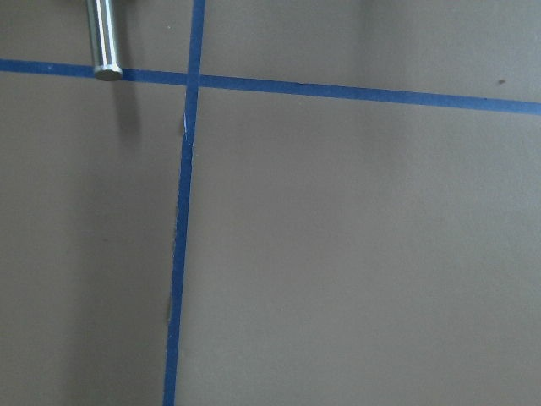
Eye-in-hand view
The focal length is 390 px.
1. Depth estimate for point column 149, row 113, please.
0.325 meters from the camera.
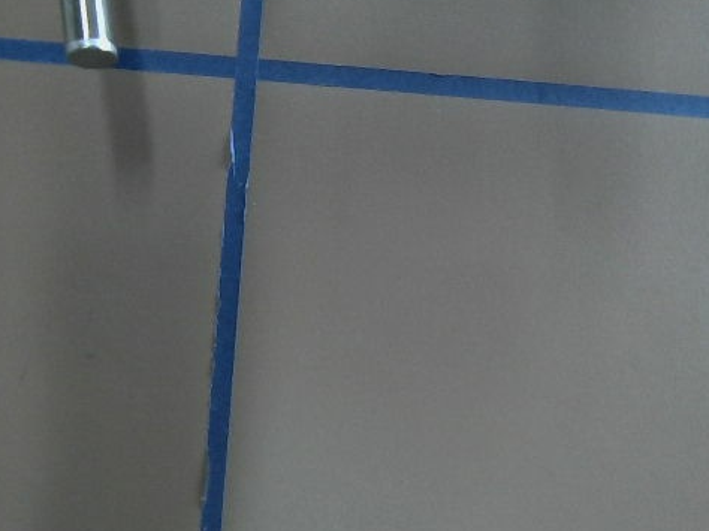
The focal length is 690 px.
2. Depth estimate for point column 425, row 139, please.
0.324 meters from the camera.
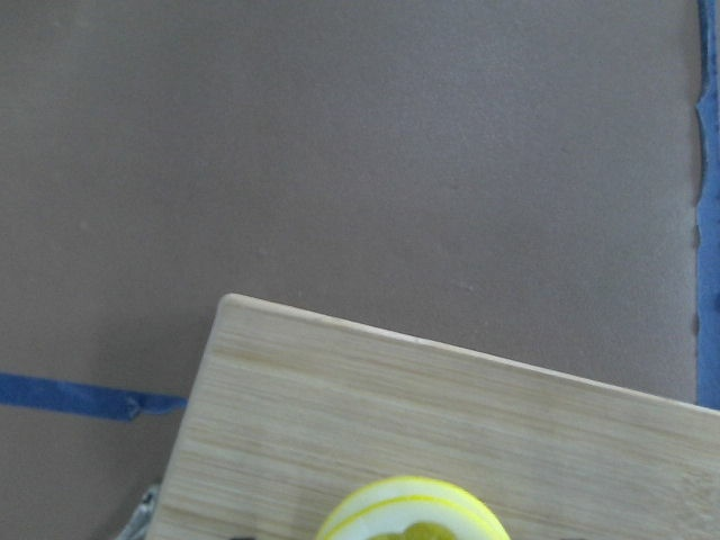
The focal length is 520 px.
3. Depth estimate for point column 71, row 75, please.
0.203 meters from the camera.
